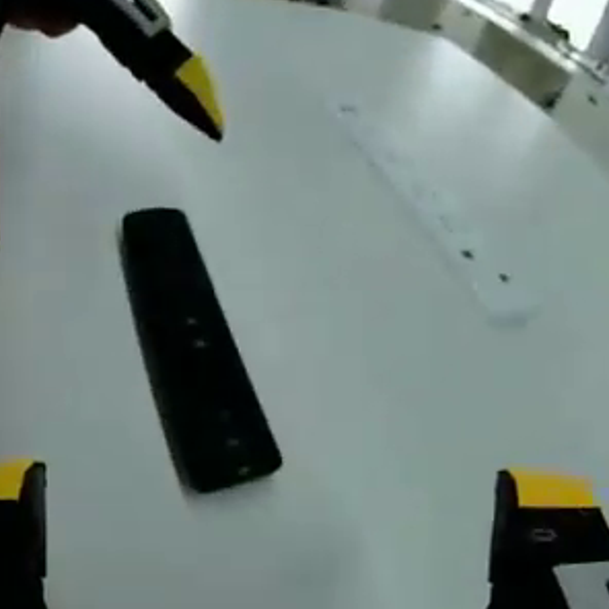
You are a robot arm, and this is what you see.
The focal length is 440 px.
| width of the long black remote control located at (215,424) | 4.0 centimetres |
